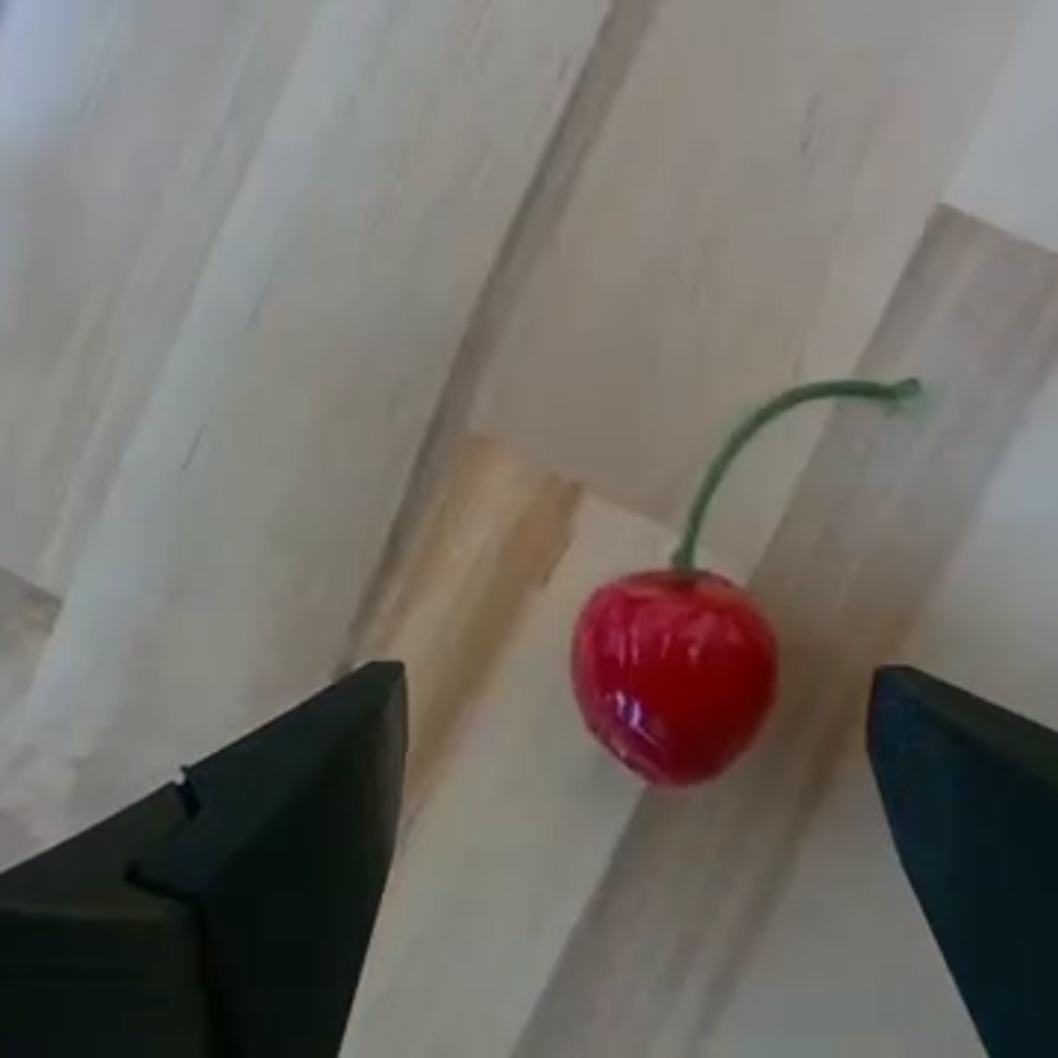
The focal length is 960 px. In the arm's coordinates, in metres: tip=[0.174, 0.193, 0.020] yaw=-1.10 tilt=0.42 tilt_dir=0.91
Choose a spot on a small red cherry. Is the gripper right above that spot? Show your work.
Small red cherry: pixel (671, 674)
Spot straight below the gripper: (651, 692)
Gap right in the picture ≈ 0.002 m
Gap up in the picture ≈ 0.002 m
Picture right, in the arm's axes = (cos(yaw), sin(yaw)) = (cos(-1.10), sin(-1.10)) = (0.454, -0.891)
Picture up, in the arm's axes = (-sin(yaw), cos(yaw)) = (0.891, 0.454)
Move = gap right × picture right + gap up × picture up = 0.002 × (0.454, -0.891) + 0.002 × (0.891, 0.454) = (0.003, -0.001) m
New position = tip + move = (0.174, 0.193) + (0.003, -0.001) = (0.177, 0.192) m
Distance to move = √(0.003² + (-0.001)²) = 0.003 m
Lined up (within 0.02 m)? 0.003 < 0.02, so yes
